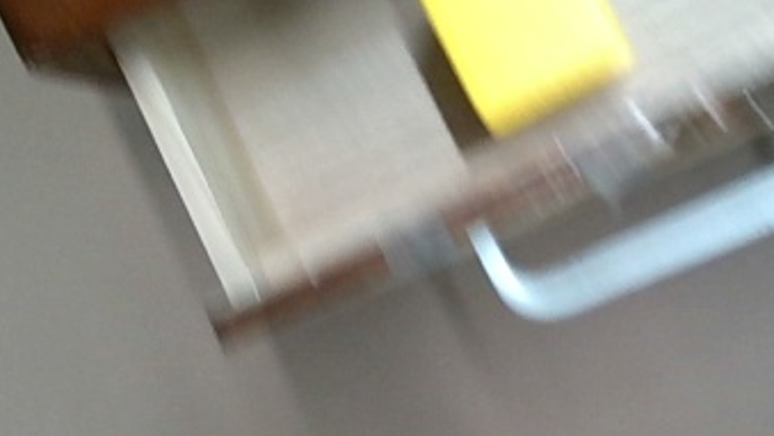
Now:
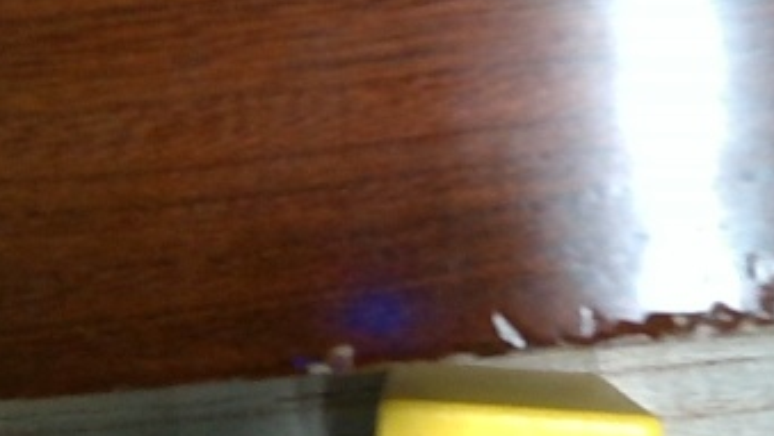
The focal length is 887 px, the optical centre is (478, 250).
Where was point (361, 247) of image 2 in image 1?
out of view
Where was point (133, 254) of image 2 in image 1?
out of view
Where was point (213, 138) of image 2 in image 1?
out of view
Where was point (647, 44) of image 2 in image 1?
out of view
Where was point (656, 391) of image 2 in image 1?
out of view
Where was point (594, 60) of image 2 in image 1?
out of view
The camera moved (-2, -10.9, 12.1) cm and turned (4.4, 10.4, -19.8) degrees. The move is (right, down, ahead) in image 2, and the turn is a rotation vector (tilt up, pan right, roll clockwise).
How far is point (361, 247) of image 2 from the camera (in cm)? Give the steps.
Same point in image 1: out of view, so can't triangulate
Depth by eye ~ 11.1 cm
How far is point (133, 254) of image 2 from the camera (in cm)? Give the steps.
Same point in image 1: out of view, so can't triangulate
Depth by eye ~ 11.0 cm
